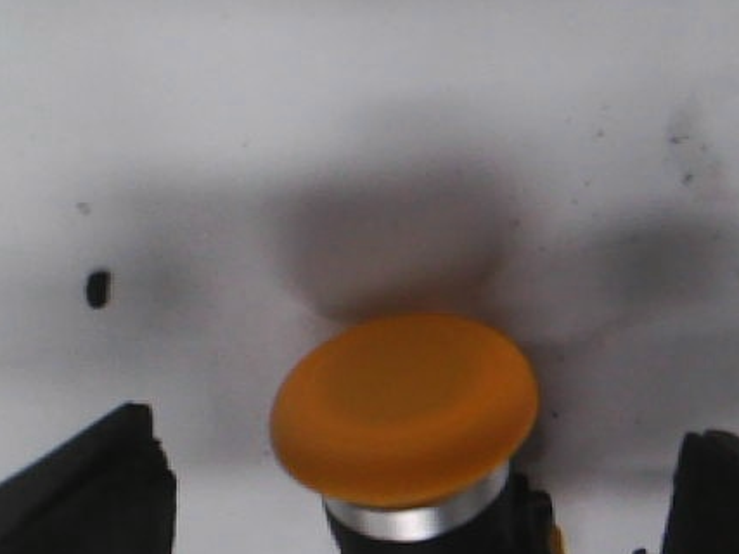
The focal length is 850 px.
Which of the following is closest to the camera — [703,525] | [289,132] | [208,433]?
[703,525]

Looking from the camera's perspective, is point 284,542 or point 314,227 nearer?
point 314,227

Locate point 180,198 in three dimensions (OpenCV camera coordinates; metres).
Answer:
(-0.028, -0.012, 0.129)

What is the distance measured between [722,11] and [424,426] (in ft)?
0.231

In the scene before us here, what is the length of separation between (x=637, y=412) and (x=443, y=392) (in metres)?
0.045

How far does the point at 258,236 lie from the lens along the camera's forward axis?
131mm

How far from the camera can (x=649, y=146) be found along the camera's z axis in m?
0.123

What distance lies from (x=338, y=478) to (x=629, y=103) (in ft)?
0.219

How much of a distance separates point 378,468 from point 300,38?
0.194ft

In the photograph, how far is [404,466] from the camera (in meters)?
0.107

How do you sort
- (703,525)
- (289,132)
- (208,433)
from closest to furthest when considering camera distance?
(703,525), (289,132), (208,433)

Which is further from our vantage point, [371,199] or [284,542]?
[284,542]

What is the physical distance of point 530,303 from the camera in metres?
0.134

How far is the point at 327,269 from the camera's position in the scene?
132 millimetres

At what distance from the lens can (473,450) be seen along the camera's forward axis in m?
0.109

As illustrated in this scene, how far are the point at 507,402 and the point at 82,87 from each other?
0.073 metres

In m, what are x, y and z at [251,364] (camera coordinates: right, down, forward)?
(-0.019, 0.014, 0.139)

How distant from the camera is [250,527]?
152 mm

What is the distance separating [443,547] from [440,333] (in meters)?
0.031

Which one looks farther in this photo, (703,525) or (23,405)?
(23,405)

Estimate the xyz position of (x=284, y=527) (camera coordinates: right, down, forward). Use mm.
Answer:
(-15, 44, 152)

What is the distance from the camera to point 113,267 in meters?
0.133

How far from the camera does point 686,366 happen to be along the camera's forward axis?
138mm
